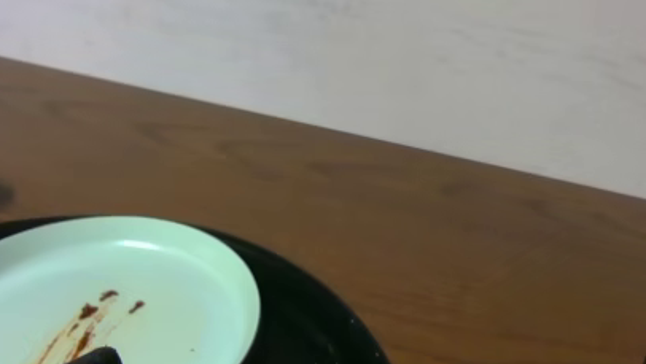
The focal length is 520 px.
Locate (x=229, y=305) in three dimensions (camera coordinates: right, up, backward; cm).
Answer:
(-6.0, -8.1, -34.1)

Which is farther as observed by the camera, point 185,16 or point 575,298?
point 185,16

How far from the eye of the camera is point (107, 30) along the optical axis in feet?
2.14

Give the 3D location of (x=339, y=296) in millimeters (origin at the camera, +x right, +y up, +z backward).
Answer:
(12, -82, -366)

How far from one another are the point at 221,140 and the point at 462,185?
0.26 meters

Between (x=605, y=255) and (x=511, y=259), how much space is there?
0.335 ft

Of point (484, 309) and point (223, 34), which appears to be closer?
point (484, 309)

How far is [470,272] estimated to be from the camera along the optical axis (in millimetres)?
409

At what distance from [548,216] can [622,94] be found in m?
0.16

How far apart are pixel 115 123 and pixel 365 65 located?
279mm

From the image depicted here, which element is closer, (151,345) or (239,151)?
(151,345)

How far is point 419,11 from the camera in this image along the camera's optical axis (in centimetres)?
54.4

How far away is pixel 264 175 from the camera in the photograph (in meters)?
0.52

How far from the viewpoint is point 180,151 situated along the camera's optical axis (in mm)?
540

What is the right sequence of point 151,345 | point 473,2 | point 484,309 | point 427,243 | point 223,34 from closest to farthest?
point 151,345
point 484,309
point 427,243
point 473,2
point 223,34

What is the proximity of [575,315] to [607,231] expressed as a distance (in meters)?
0.16

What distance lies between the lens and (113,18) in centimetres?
64.2

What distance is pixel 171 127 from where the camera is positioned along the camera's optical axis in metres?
0.59

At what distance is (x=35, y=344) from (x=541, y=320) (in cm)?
33.1

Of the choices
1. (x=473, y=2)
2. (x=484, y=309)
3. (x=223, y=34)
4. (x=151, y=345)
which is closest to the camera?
(x=151, y=345)

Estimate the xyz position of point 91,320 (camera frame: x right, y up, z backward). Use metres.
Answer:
(-0.140, -0.085, -0.324)

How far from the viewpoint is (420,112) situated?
1.938 ft

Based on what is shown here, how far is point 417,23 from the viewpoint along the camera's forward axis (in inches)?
21.61
